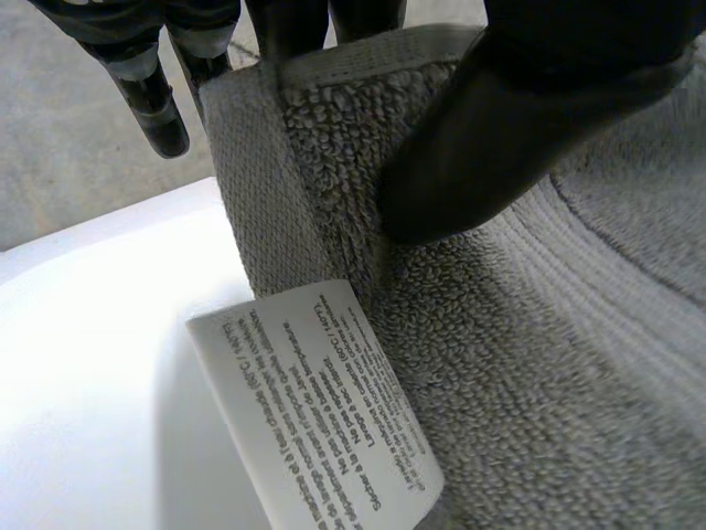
<question>How much distance lies between the surface at (98, 165) and the surface at (36, 101), point to point?</question>
<answer>85 millimetres</answer>
<question>How far into the scene is the surface at (7, 120), counting from the camera?</question>
<answer>464 millimetres</answer>
<question>Estimate the real-world distance between the surface at (7, 120) and the surface at (111, 148).</question>
<answer>100 millimetres</answer>
<question>At what distance from the camera does the surface at (111, 148) appear?</question>
<answer>511 millimetres</answer>
